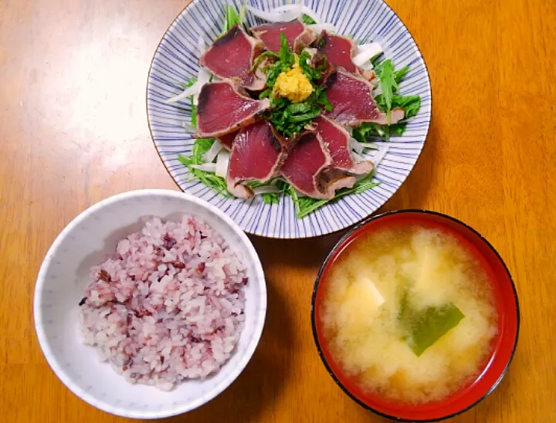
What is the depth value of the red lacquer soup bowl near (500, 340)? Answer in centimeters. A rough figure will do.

About 44 cm.

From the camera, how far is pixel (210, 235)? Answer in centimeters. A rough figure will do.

About 44 cm.

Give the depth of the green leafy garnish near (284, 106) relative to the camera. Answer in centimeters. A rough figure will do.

About 48 cm.

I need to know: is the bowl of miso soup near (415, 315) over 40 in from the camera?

No.

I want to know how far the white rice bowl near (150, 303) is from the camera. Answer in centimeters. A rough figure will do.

About 43 cm.

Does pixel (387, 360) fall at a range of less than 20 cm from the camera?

No.

